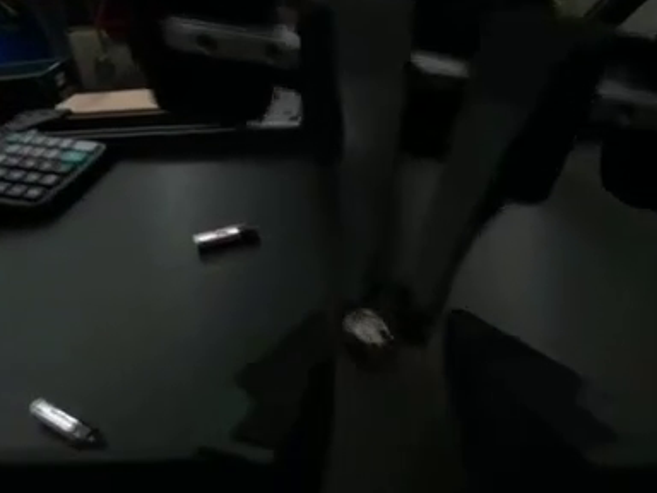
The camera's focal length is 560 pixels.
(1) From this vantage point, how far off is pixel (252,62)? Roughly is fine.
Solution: 17 cm.
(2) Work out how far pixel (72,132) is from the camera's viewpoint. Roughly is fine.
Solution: 60 cm.
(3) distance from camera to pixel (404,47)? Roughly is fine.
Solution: 13 cm.
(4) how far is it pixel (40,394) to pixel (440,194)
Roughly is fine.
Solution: 28 cm.
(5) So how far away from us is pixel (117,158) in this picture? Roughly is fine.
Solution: 55 cm.
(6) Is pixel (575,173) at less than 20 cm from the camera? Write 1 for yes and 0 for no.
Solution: 0
